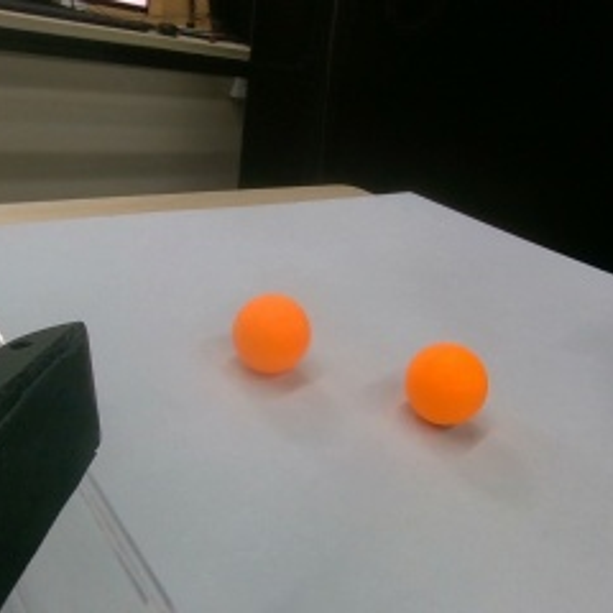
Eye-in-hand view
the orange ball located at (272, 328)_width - 0.04m
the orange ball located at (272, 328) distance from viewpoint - 0.27m
